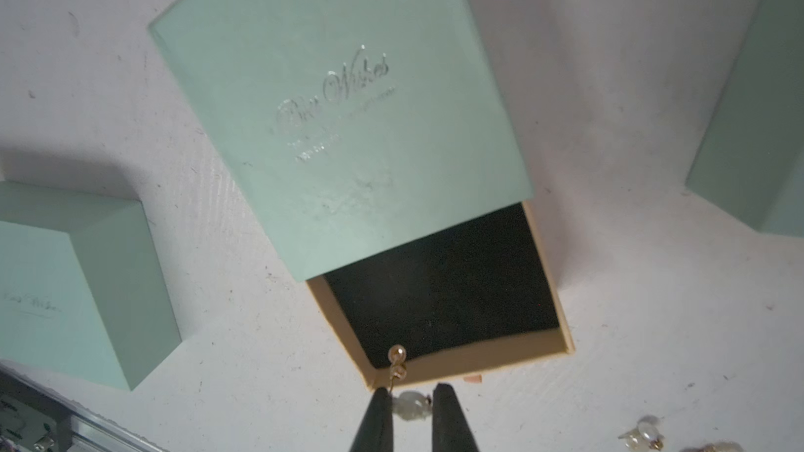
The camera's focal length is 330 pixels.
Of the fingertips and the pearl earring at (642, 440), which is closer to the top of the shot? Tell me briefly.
The fingertips are closer to the top edge than the pearl earring at (642, 440).
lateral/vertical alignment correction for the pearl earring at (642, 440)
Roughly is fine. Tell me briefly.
Move the gripper 125 millimeters to the right and 81 millimeters down.
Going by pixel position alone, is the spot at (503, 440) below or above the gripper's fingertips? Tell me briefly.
The spot at (503, 440) appears below the gripper's fingertips in the picture.
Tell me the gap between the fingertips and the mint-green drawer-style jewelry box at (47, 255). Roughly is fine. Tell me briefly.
177 millimeters in a straight line.
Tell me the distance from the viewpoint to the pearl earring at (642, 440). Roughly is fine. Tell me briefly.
Close to 164 millimeters.
